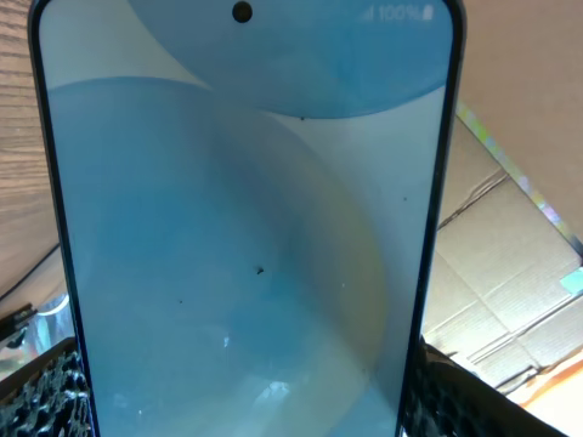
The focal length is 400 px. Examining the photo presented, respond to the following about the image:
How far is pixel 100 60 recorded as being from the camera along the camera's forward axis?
6.5cm

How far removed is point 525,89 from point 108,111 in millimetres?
631

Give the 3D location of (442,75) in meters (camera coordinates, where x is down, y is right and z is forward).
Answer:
(-0.024, 0.025, 0.068)

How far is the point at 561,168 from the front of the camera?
649 mm

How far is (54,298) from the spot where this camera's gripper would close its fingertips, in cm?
73.2

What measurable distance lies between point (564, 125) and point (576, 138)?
0.077 ft

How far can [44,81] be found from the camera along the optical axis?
6.5 cm

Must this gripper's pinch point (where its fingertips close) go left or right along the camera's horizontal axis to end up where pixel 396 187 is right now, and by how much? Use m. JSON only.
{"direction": "right", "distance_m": 0.029}

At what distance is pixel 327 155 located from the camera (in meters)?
0.072

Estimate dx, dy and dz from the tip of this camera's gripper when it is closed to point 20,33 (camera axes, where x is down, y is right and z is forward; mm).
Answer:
(-118, -113, 72)

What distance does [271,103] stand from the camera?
6.9cm

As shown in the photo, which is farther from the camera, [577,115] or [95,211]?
[577,115]

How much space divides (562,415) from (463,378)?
3.651ft

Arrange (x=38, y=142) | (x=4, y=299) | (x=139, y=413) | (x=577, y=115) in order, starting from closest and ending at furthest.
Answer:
(x=139, y=413)
(x=38, y=142)
(x=4, y=299)
(x=577, y=115)

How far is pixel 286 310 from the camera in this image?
0.081m

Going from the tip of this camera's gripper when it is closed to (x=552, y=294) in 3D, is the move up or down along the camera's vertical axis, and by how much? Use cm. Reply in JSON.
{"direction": "down", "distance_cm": 12.9}

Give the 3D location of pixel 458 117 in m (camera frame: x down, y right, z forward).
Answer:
(-0.210, 0.343, 0.851)

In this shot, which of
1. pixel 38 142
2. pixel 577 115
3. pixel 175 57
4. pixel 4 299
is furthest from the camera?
pixel 577 115

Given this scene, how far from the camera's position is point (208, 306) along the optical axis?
80 mm

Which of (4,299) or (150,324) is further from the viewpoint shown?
(4,299)

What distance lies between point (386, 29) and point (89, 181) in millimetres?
59

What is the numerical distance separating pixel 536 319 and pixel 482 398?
39.27 inches

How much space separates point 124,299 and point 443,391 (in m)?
0.065

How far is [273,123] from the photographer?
7.0cm

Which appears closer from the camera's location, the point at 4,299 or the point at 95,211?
the point at 95,211

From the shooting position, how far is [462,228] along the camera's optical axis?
89.1 cm

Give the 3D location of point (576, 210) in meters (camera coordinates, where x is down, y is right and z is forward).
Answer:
(-0.013, 0.485, 0.720)
